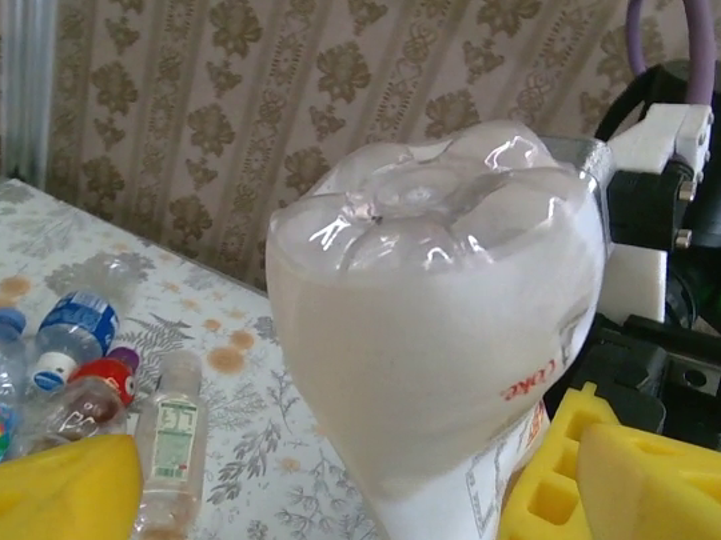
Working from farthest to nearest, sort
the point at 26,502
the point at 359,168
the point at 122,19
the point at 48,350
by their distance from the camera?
the point at 122,19, the point at 48,350, the point at 359,168, the point at 26,502

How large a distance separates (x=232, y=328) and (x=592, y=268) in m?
0.576

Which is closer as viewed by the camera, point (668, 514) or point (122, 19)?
point (668, 514)

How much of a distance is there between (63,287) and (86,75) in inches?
11.76

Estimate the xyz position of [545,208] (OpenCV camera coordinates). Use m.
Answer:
(0.026, -0.009, 0.075)

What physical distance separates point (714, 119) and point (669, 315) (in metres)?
0.074

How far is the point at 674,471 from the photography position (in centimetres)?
7.3

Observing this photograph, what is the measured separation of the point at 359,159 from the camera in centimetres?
10.2

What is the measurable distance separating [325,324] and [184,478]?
1.200 ft

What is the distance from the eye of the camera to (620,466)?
0.265 ft

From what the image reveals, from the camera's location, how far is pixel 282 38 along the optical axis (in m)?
0.604

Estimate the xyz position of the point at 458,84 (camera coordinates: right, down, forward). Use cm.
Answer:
(11.1, -21.1, 59.2)

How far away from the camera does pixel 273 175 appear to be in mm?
685

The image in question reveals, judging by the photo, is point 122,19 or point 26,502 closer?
point 26,502

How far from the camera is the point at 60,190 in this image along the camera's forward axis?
0.765 meters

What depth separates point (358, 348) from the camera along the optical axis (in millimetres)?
75

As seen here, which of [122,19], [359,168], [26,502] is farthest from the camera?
[122,19]

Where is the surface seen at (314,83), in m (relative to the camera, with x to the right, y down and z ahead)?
(-0.056, -0.225, 0.621)

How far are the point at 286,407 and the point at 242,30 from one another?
439 mm

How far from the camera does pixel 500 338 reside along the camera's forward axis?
0.074 meters

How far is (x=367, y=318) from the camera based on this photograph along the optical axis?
73mm

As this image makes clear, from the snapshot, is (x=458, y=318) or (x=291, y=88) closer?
(x=458, y=318)

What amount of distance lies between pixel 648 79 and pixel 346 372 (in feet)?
0.675
